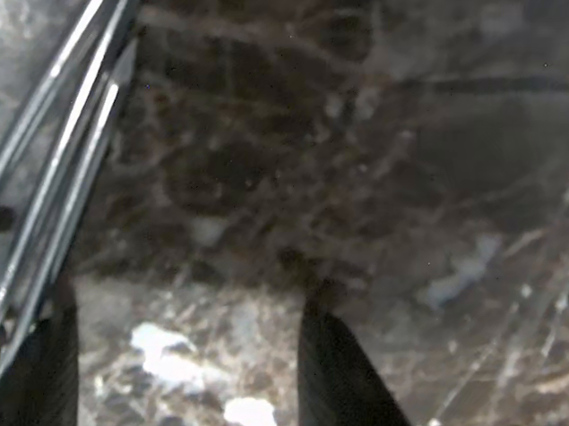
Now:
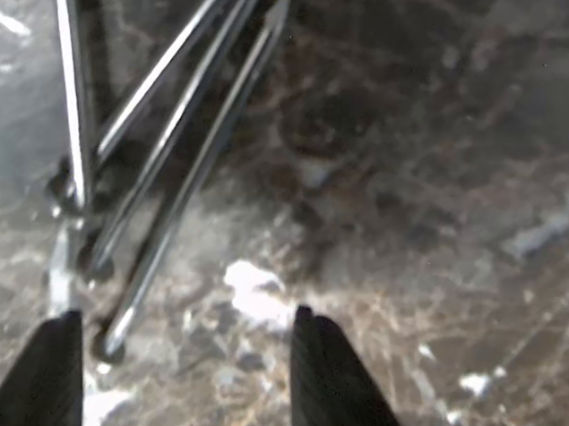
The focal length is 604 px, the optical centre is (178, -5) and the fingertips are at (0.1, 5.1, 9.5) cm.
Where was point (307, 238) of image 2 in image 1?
[212, 297]
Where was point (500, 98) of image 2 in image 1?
[392, 146]
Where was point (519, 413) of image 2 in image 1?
out of view
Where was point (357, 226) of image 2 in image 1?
[261, 283]
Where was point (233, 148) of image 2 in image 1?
[119, 209]
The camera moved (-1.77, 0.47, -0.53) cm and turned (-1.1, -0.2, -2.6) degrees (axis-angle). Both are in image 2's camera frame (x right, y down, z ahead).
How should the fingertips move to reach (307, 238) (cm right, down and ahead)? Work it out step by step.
In image 1: (212, 297)
Lens distortion: small
Corrected for the turn = (212, 297) rotated by (1.1, 0.2, 2.6) degrees = (200, 284)
Disparity in x = 200 − 307 = -107 px
Pixels from centre = 200 − 178 = 22 px
Depth = (focal length × move right − pixels from centre × move ahead) ÷ disparity = (604 × (-1.77) − 22 × (-0.53)) ÷ (-107) = (-1069.08 − (-11.66)) ÷ (-107) = -1057.42 ÷ (-107) = 9.9 cm
Right of the camera ≈ 2.1 cm
Down from the camera ≈ 3.7 cm
From the fingertips = (right, down, depth) − fingertips = (2.1, 3.7, 9.9) − (0.1, 5.1, 9.5) = (2.0, -1.4, 0.4) cm
Is that point where the fingertips would close? maybe
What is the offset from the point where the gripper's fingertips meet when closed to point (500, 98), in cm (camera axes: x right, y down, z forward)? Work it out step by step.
In image 1: (392, 146)
Lens distortion: small
Corrected for the turn = (392, 146) rotated by (1.1, 0.2, 2.6) degrees = (387, 143)
Disparity in x = 387 − 500 = -113 px
Pixels from centre = 387 − 178 = 209 px
Depth = (focal length × move right − pixels from centre × move ahead) ÷ disparity = (604 × (-1.77) − 209 × (-0.53)) ÷ (-113) = (-1069.08 − (-110.77)) ÷ (-113) = -958.31 ÷ (-113) = 8.5 cm
Right of the camera = (x − centre x) × depth ÷ focal length = (500 − 178) × 8.5 ÷ 604 = 4.5 cm
Down from the camera = (y − centre y) × depth ÷ focal length = (98 − (-5)) × 8.5 ÷ 604 = 1.4 cm
From the fingertips = (right, down, depth) − fingertips = (4.5, 1.4, 8.5) − (0.1, 5.1, 9.5) = (4.4, -3.7, -1.0) cm
Is that point where the fingertips would close? no
